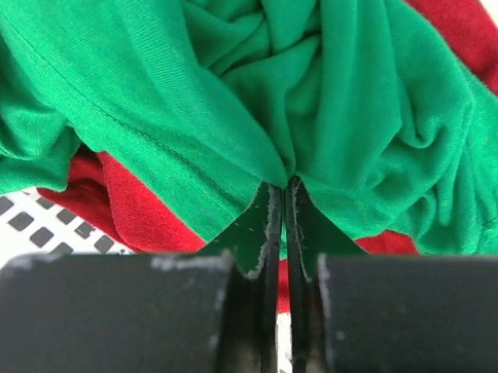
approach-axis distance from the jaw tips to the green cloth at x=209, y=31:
0.8 centimetres
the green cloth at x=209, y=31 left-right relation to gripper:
left
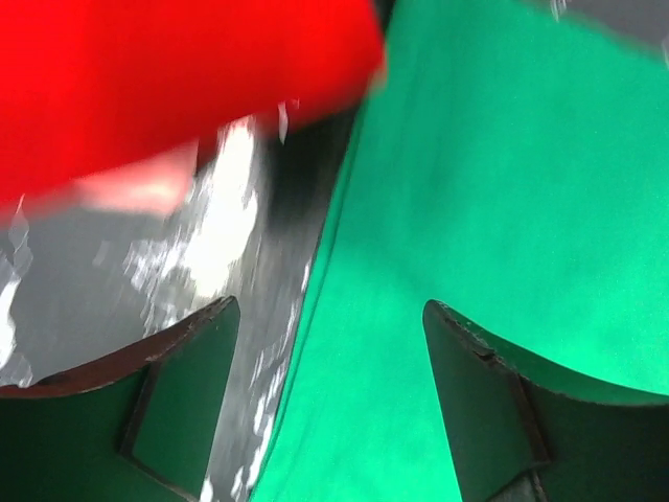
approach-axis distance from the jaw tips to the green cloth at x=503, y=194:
4.0 centimetres
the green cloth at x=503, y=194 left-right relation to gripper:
right
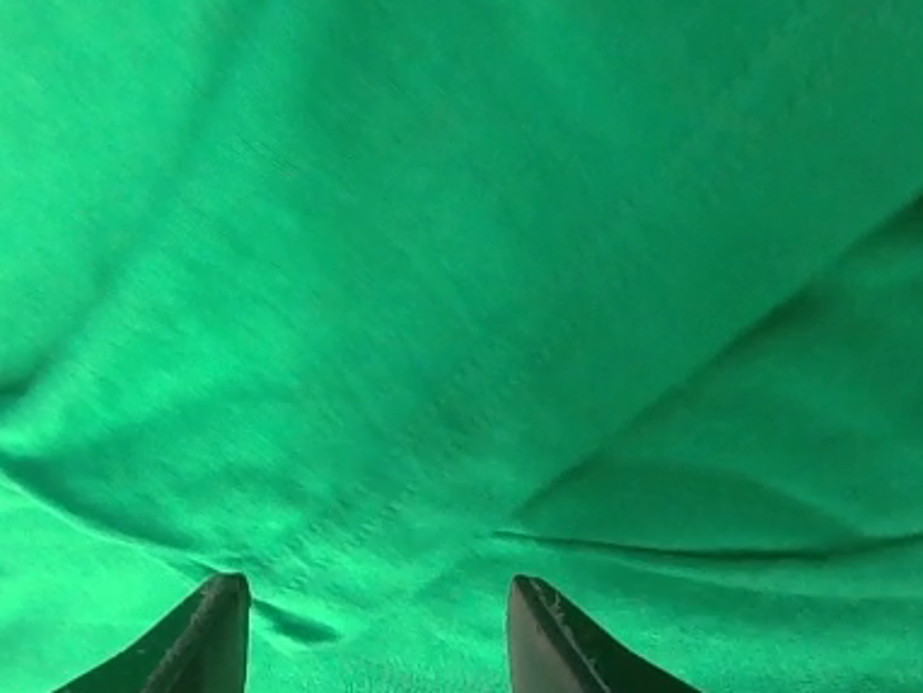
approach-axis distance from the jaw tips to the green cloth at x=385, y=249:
3.0 centimetres
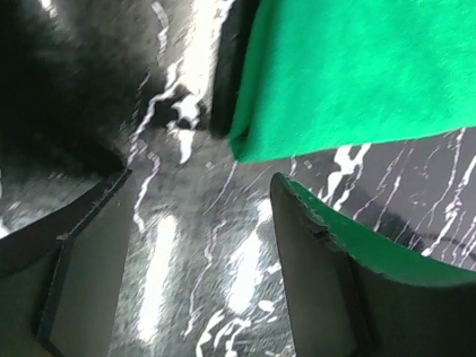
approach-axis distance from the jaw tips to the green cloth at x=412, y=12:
5.4 centimetres
